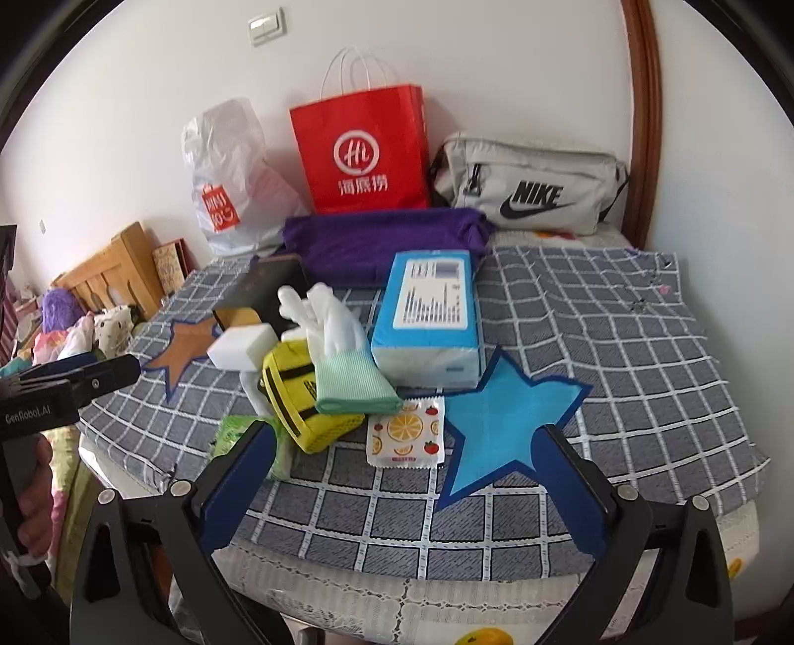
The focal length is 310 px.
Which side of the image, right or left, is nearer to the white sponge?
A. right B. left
B
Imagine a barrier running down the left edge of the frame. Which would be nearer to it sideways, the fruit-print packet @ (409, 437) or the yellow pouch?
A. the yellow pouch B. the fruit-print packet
A
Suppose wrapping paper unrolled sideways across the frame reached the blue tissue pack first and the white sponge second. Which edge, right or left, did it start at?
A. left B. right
B
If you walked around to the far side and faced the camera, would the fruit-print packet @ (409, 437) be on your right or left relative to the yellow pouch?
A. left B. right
A
